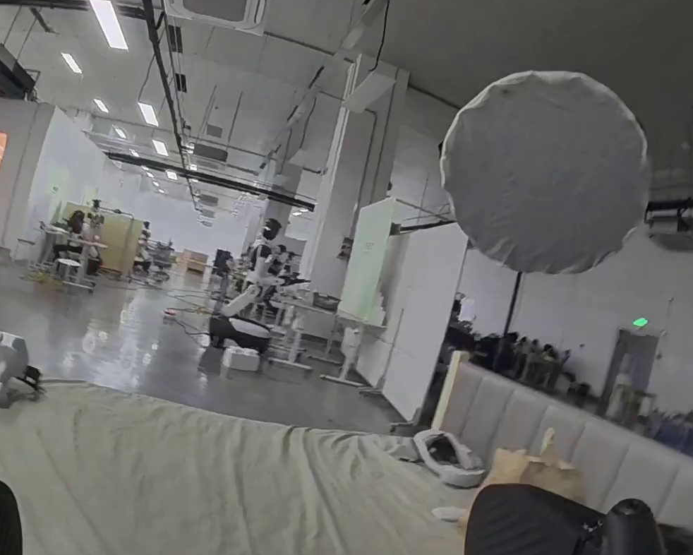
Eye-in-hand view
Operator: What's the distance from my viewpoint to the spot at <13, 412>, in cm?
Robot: 70.8 cm
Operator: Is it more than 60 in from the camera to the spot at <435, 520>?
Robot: Nope
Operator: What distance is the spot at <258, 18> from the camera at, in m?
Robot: 3.212 m
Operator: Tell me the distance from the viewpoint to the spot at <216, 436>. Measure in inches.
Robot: 41.4 in
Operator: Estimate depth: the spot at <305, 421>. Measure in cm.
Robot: 282.6 cm
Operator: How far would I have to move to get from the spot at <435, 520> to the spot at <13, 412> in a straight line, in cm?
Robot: 112.0 cm
